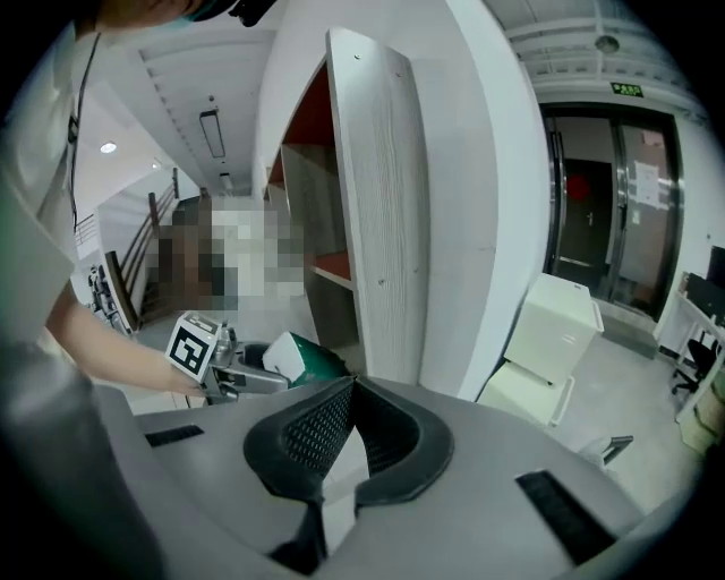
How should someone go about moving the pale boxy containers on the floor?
Lift one at a time, with both hands.
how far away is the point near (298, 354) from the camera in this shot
Around 23.3 centimeters
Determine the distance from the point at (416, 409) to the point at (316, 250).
Around 39.6 centimeters
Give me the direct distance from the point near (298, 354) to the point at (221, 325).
Around 14.8 centimeters
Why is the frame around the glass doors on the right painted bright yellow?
The frame around those doors is dark, not yellow.
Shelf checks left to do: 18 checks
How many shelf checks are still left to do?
18 checks
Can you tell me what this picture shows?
A wide-angle view past a gripper's dark jaws shows an indoor space with a wooden shelf unit, pale containers, glass doors and a person's arm at the left.
